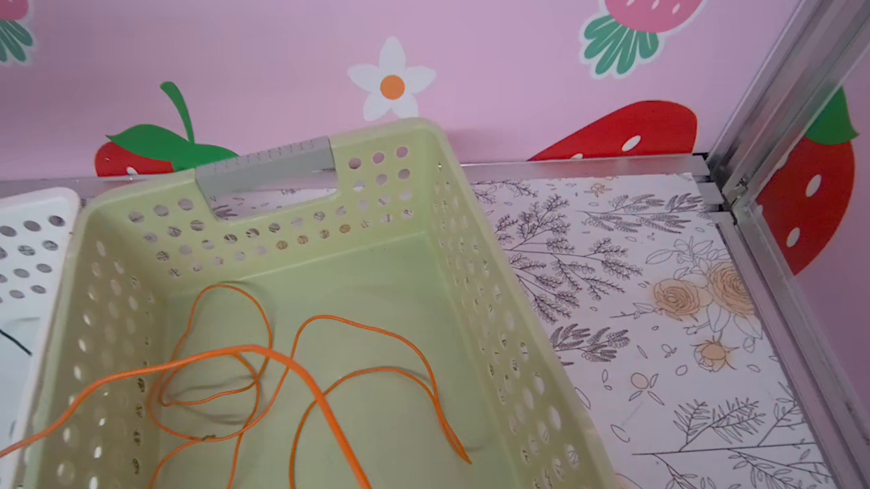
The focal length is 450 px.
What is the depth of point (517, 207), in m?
0.335
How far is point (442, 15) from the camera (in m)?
0.301
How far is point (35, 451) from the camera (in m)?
0.177
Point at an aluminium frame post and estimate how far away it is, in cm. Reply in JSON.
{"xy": [792, 117], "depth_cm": 31.3}
